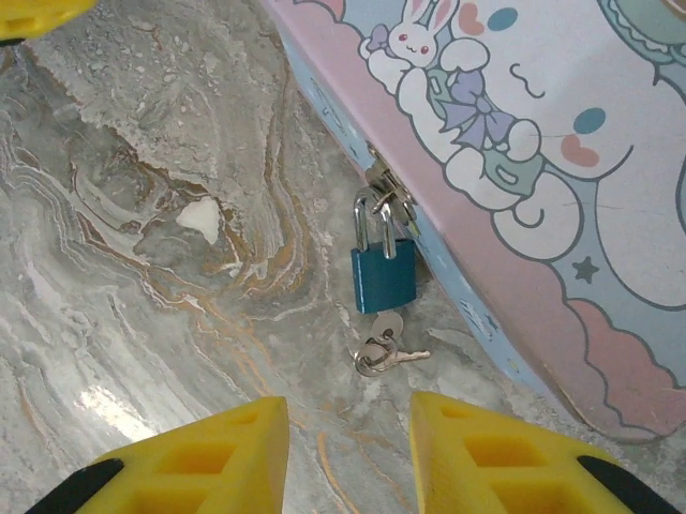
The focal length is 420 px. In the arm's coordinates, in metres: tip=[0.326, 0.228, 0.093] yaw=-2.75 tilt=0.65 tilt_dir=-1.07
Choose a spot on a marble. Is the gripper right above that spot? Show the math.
Marble: at (198, 217)
Going straight down, the gripper lands at: (365, 379)
Gap right in the picture ~ -0.073 m
Gap up in the picture ~ 0.070 m
Picture right, in the arm's axes = (cos(yaw), sin(yaw)) = (cos(-2.75), sin(-2.75)) = (-0.924, -0.382)
Picture up, in the arm's axes = (-sin(yaw), cos(yaw)) = (0.382, -0.924)
Move = gap right * picture right + gap up * picture up = -0.073 * (-0.924, -0.382) + 0.070 * (0.382, -0.924) = (0.094, -0.037) m
Target = tip + move = (0.326, 0.228) + (0.094, -0.037) = (0.420, 0.191) m
Length of the move = sqrt(0.094**2 + (-0.037)**2) = 0.101 m
Lined up (within 0.02 m)? 0.101 >= 0.02, so no
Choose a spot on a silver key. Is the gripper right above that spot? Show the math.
Silver key: at (383, 328)
Going straight down, the gripper lands at: (365, 379)
Gap right in the picture ~ 0.007 m
Gap up in the picture ~ 0.021 m
Picture right, in the arm's axes = (cos(yaw), sin(yaw)) = (cos(-2.75), sin(-2.75)) = (-0.924, -0.382)
Picture up, in the arm's axes = (-sin(yaw), cos(yaw)) = (0.382, -0.924)
Move = gap right * picture right + gap up * picture up = 0.007 * (-0.924, -0.382) + 0.021 * (0.382, -0.924) = (0.002, -0.022) m
Target = tip + move = (0.326, 0.228) + (0.002, -0.022) = (0.328, 0.206) m
Length of the move = sqrt(0.002**2 + (-0.022)**2) = 0.022 m
Lined up (within 0.02 m)? 0.022 >= 0.02, so no
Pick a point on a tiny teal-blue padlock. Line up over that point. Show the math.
Tiny teal-blue padlock: at (384, 274)
Going straight down, the gripper lands at: (365, 379)
Gap right in the picture ~ 0.008 m
Gap up in the picture ~ 0.041 m
Picture right, in the arm's axes = (cos(yaw), sin(yaw)) = (cos(-2.75), sin(-2.75)) = (-0.924, -0.382)
Picture up, in the arm's axes = (-sin(yaw), cos(yaw)) = (0.382, -0.924)
Move = gap right * picture right + gap up * picture up = 0.008 * (-0.924, -0.382) + 0.041 * (0.382, -0.924) = (0.008, -0.041) m
Target = tip + move = (0.326, 0.228) + (0.008, -0.041) = (0.334, 0.187) m
Length of the move = sqrt(0.008**2 + (-0.041)**2) = 0.042 m
Already lined up (within 0.02 m)? 0.042 >= 0.02, so no
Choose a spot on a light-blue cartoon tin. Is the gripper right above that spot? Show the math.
Light-blue cartoon tin: at (536, 139)
Going straight down, the gripper lands at: (365, 379)
Gap right in the picture ~ 0.046 m
Gap up in the picture ~ 0.063 m
Picture right, in the arm's axes = (cos(yaw), sin(yaw)) = (cos(-2.75), sin(-2.75)) = (-0.924, -0.382)
Picture up, in the arm's axes = (-sin(yaw), cos(yaw)) = (0.382, -0.924)
Move = gap right * picture right + gap up * picture up = 0.046 * (-0.924, -0.382) + 0.063 * (0.382, -0.924) = (-0.018, -0.076) m
Target = tip + move = (0.326, 0.228) + (-0.018, -0.076) = (0.308, 0.152) m
Length of the move = sqrt((-0.018)**2 + (-0.076)**2) = 0.078 m
Lined up (within 0.02 m)? 0.078 >= 0.02, so no
